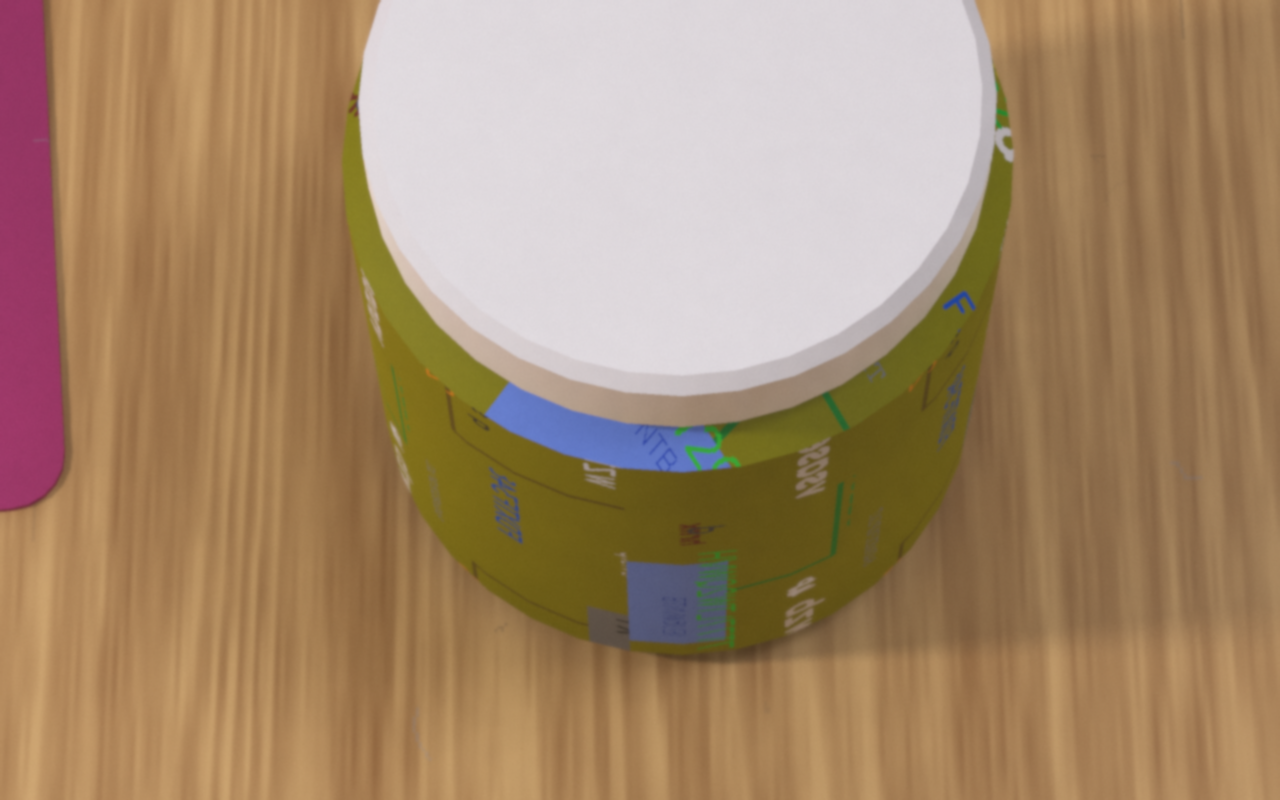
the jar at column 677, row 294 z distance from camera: 502 mm
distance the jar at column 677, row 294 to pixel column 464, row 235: 28 mm
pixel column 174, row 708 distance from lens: 592 mm
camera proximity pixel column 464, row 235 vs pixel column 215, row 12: pixel column 464, row 235
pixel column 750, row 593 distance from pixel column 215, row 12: 140 mm
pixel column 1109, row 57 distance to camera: 629 mm
